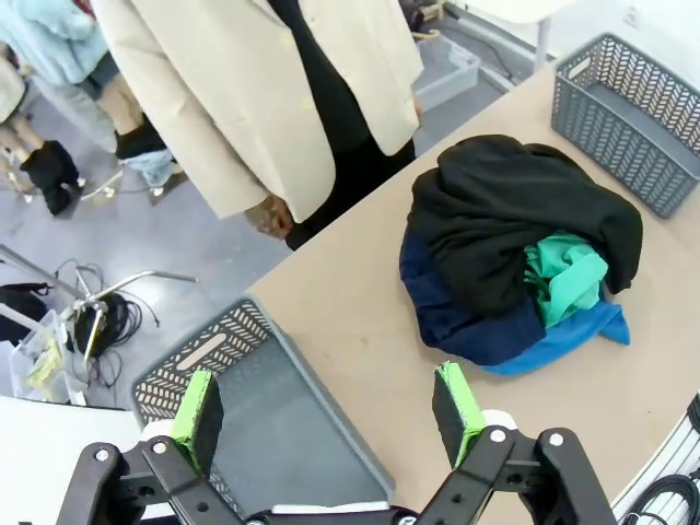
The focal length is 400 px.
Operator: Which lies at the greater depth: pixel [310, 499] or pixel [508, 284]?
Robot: Pixel [310, 499].
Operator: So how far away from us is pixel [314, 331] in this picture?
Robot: 56.3 centimetres.
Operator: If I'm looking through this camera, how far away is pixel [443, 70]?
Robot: 191.3 centimetres.
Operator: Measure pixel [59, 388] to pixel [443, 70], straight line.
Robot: 255.8 centimetres.
